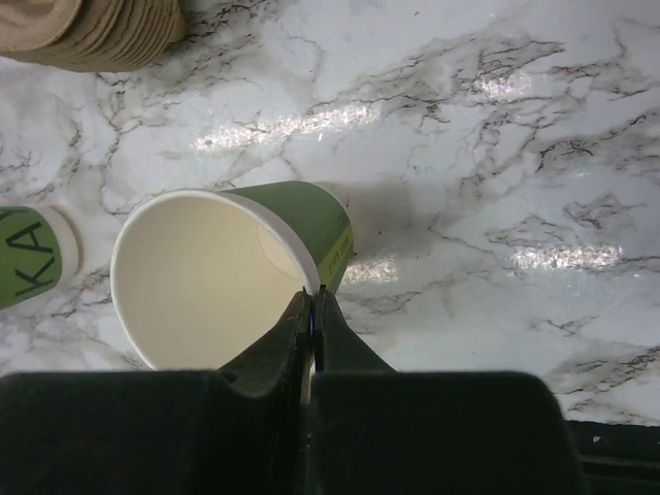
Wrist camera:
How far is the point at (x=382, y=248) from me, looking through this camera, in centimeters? ~24.7 cm.
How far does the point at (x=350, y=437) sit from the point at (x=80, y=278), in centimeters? ~35.7 cm.
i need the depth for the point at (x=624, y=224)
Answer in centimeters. ~20.7 cm.
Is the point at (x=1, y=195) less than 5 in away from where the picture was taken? No.
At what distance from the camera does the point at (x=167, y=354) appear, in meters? ~0.170 m.
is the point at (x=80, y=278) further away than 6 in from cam Yes.
